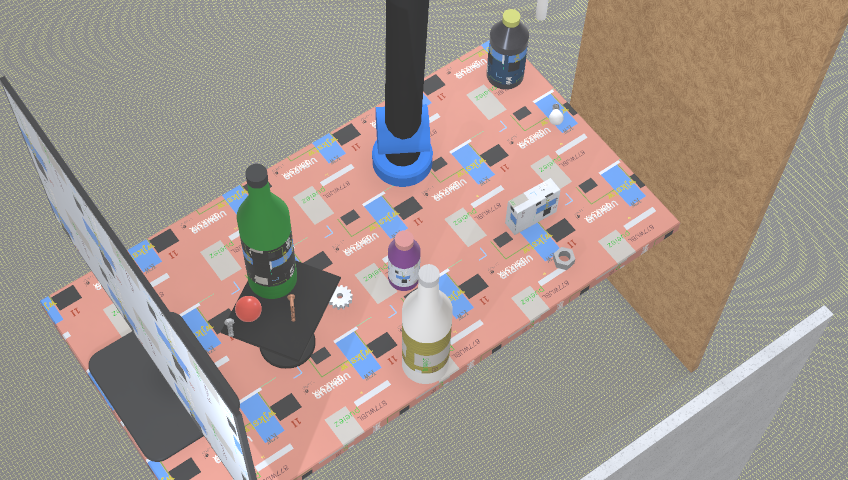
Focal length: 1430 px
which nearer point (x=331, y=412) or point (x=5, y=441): point (x=331, y=412)
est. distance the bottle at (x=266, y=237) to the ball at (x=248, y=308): 0.16 m
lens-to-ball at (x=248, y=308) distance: 2.15 m
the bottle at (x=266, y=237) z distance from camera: 2.04 m
